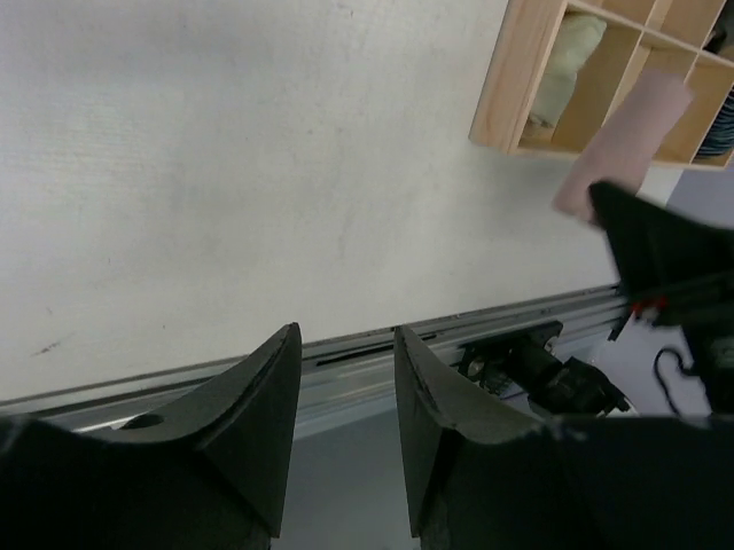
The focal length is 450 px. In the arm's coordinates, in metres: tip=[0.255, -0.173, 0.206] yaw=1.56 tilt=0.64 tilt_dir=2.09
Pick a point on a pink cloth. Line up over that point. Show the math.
Pink cloth: at (623, 148)
Where the gripper would land: (197, 164)
Gap right in the image ≈ 0.241 m
Gap up in the image ≈ 0.009 m
Image right, in the arm's axes = (cos(yaw), sin(yaw)) = (cos(1.56), sin(1.56)) = (0.011, 1.000)
Image up, in the arm's axes = (-sin(yaw), cos(yaw)) = (-1.000, 0.011)
Move = gap right × image right + gap up × image up = 0.241 × (0.011, 1.000) + 0.009 × (-1.000, 0.011) = (-0.006, 0.241) m
New position = tip + move = (0.255, -0.173) + (-0.006, 0.241) = (0.249, 0.068) m
Distance to move = √((-0.006)² + 0.241²) = 0.241 m
Lined up before the move (within 0.02 m)? 0.241 ≥ 0.02, so no
